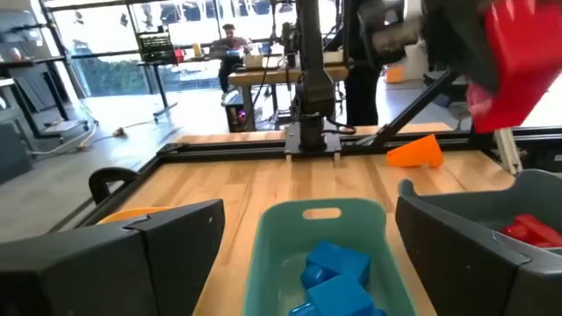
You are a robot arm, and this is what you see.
Aligning with the green tray at (320,219). Lateral correction? Vertical correction? Answer: Shift it 1.4 inches to the right and 5.5 inches down.
how far is the green tray at (320,219) in front of gripper along the direction its pointing Answer: Around 8.6 inches to go.
Should you shift left or right to be lined up with the dark teal tray at (474,207)? Answer: Going by the photo, right.
What's the range from the camera to the dark teal tray at (474,207)? Answer: About 15.6 inches.
